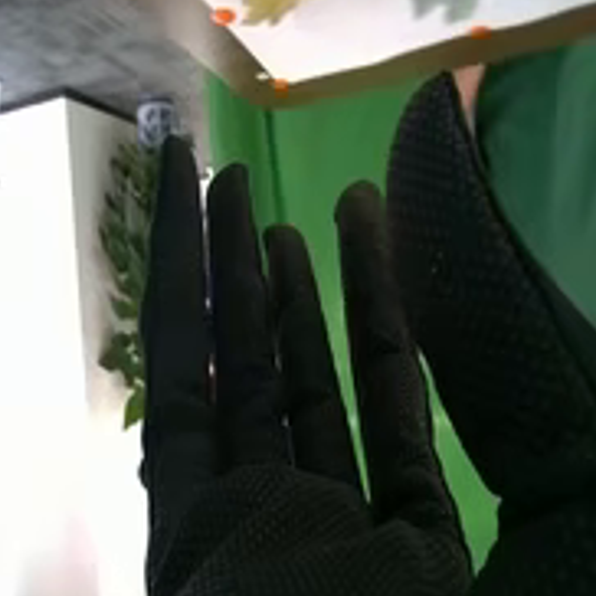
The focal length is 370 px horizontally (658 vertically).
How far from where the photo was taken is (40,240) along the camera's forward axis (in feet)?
7.520

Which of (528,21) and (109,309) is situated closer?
(528,21)

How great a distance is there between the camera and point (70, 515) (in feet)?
7.646

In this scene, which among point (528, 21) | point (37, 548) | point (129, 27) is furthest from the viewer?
point (37, 548)

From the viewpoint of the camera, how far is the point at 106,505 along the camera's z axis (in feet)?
7.927

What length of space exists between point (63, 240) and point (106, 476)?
894mm

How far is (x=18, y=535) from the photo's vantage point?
239.2 centimetres

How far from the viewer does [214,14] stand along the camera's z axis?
0.586ft

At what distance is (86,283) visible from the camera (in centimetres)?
233.5

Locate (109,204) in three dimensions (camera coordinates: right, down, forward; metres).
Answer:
(-1.290, -0.360, 2.522)

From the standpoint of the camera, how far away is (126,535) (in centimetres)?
256.2

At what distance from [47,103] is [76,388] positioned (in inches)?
39.57

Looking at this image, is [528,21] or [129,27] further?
[129,27]

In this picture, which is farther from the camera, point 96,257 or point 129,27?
point 96,257

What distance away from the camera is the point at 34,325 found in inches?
91.24

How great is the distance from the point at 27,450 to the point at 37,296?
56.8 centimetres

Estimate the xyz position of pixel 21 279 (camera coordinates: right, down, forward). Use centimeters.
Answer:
(-174.9, -6.4, 231.8)

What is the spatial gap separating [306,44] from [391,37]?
4.9 centimetres

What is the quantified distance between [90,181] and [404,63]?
8.479 feet

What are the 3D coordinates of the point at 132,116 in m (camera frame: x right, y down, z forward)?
(-1.209, -0.748, 2.693)

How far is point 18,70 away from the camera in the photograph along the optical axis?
6.401ft

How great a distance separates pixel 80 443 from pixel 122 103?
1.282 metres

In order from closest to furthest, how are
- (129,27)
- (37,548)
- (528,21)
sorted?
1. (528,21)
2. (129,27)
3. (37,548)
